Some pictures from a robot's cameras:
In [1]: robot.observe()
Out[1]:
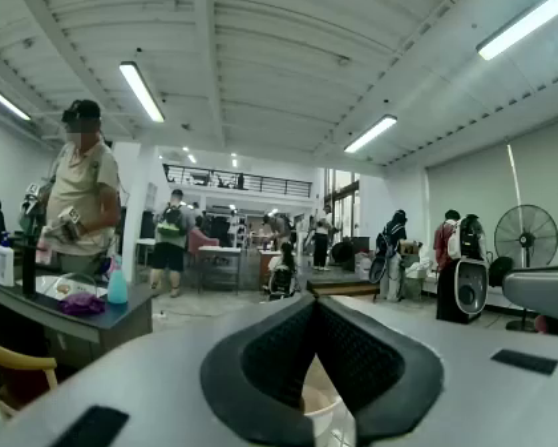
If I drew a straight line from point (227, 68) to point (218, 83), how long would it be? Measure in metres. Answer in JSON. {"value_m": 0.30}
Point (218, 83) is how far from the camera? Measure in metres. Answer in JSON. {"value_m": 2.14}
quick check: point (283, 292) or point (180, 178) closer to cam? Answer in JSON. {"value": "point (283, 292)"}
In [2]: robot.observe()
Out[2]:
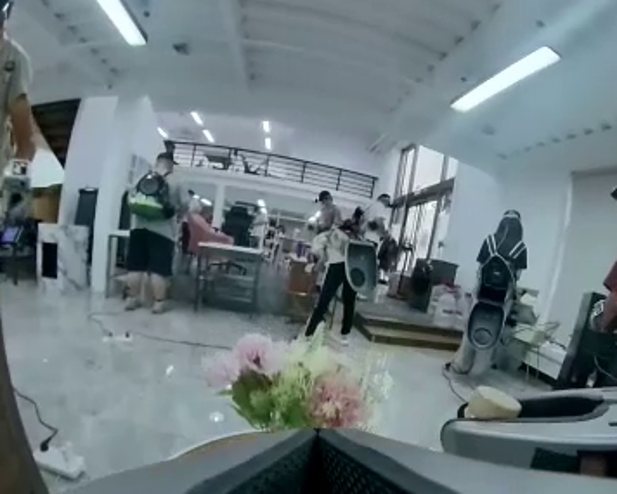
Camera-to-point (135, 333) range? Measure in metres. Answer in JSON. {"value_m": 1.82}
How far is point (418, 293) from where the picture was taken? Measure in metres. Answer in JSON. {"value_m": 4.03}
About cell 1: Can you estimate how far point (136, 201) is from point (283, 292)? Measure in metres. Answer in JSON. {"value_m": 3.05}
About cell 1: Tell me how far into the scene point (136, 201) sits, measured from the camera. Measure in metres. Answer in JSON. {"value_m": 3.42}
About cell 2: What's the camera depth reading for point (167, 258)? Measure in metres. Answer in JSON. {"value_m": 2.44}
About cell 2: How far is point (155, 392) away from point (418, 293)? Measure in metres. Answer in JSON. {"value_m": 3.91}
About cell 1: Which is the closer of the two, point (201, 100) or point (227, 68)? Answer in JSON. {"value": "point (227, 68)"}
